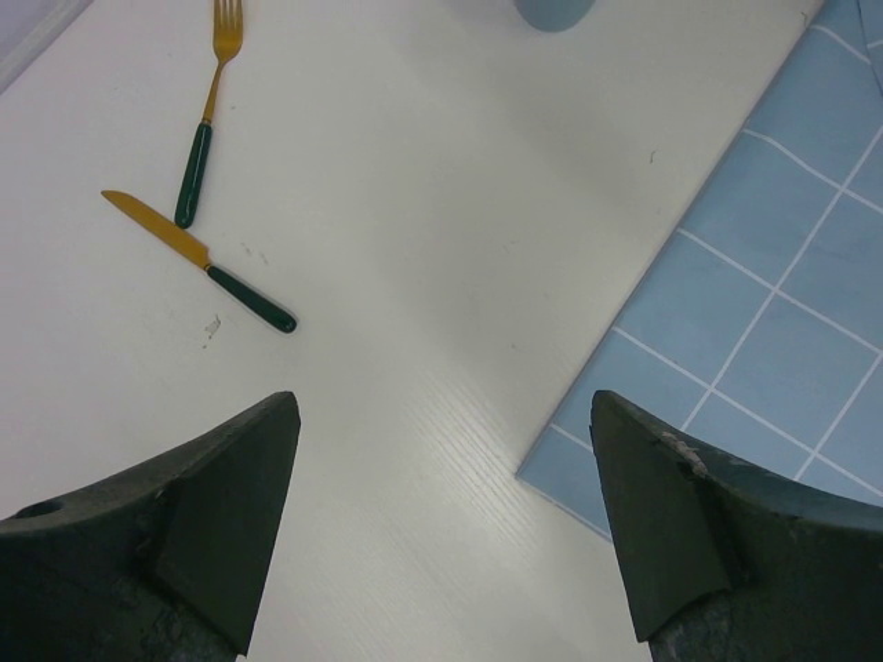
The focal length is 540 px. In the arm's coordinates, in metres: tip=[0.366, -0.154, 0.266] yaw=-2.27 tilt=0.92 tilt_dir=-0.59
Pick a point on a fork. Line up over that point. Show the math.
Fork: pixel (231, 42)
Spot straight below the gripper: (492, 366)
Error right in the picture ≈ -0.200 m
Error up in the picture ≈ 0.255 m
Picture right, in the arm's axes = (cos(yaw), sin(yaw)) = (cos(-2.27), sin(-2.27)) = (-0.644, -0.765)
Picture up, in the arm's axes = (-sin(yaw), cos(yaw)) = (0.765, -0.644)
Move = error right × picture right + error up × picture up = -0.200 × (-0.644, -0.765) + 0.255 × (0.765, -0.644) = (0.324, -0.011) m
New position = tip + move = (0.366, -0.154) + (0.324, -0.011) = (0.690, -0.165) m
Length of the move = √(0.324² + (-0.011)²) = 0.324 m
Lined up before moving (within 0.02 m)? 0.324 ≥ 0.02, so no
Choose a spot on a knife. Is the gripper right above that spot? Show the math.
Knife: pixel (130, 206)
Spot straight below the gripper: (492, 366)
Error right in the picture ≈ -0.287 m
Error up in the picture ≈ 0.130 m
Picture right, in the arm's axes = (cos(yaw), sin(yaw)) = (cos(-2.27), sin(-2.27)) = (-0.644, -0.765)
Picture up, in the arm's axes = (-sin(yaw), cos(yaw)) = (0.765, -0.644)
Move = error right × picture right + error up × picture up = -0.287 × (-0.644, -0.765) + 0.130 × (0.765, -0.644) = (0.284, 0.136) m
New position = tip + move = (0.366, -0.154) + (0.284, 0.136) = (0.650, -0.018) m
Length of the move = √(0.284² + 0.136²) = 0.315 m
Lined up (within 0.02 m)? 0.315 ≥ 0.02, so no
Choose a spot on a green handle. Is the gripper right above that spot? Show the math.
Green handle: pixel (262, 306)
Spot straight below the gripper: (492, 366)
Error right in the picture ≈ -0.173 m
Error up in the picture ≈ 0.046 m
Picture right, in the arm's axes = (cos(yaw), sin(yaw)) = (cos(-2.27), sin(-2.27)) = (-0.644, -0.765)
Picture up, in the arm's axes = (-sin(yaw), cos(yaw)) = (0.765, -0.644)
Move = error right × picture right + error up × picture up = -0.173 × (-0.644, -0.765) + 0.046 × (0.765, -0.644) = (0.147, 0.103) m
New position = tip + move = (0.366, -0.154) + (0.147, 0.103) = (0.513, -0.051) m
Length of the move = √(0.147² + 0.103²) = 0.179 m
Lined up (within 0.02 m)? 0.179 ≥ 0.02, so no
